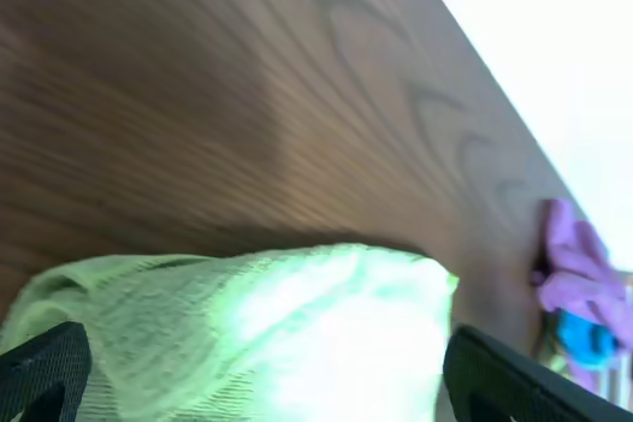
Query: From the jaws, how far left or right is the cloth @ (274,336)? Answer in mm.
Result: Right by 6 mm.
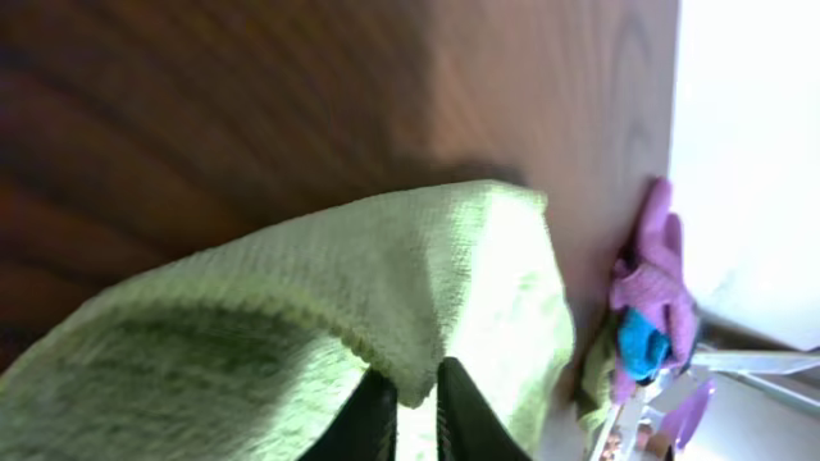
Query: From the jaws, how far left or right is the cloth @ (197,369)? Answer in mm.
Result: Left by 39 mm.
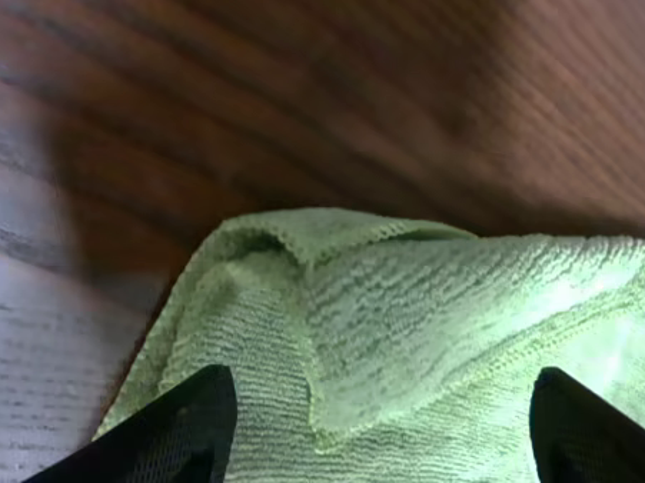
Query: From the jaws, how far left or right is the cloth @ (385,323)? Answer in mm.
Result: Right by 3 mm.
